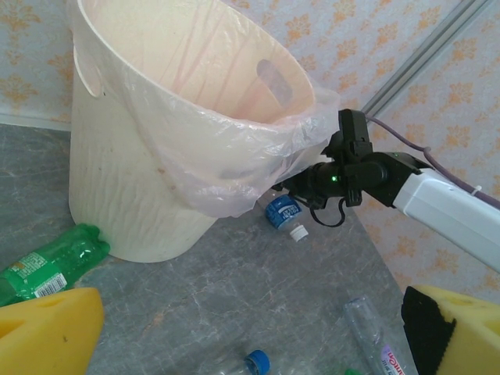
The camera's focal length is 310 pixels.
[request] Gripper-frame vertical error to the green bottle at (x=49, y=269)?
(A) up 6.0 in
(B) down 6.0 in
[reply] (B)
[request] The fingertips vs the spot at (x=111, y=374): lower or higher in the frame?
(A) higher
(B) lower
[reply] (A)
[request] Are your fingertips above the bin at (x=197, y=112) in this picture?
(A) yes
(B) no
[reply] (B)
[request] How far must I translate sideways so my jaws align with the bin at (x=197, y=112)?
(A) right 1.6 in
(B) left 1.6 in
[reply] (B)
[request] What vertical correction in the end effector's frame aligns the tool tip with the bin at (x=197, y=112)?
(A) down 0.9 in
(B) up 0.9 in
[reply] (B)
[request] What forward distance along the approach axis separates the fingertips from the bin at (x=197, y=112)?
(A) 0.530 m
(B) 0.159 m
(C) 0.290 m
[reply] (B)
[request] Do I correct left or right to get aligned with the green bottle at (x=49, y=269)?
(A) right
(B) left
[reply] (B)
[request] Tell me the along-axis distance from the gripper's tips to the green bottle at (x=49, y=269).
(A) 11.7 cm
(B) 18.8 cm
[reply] (B)
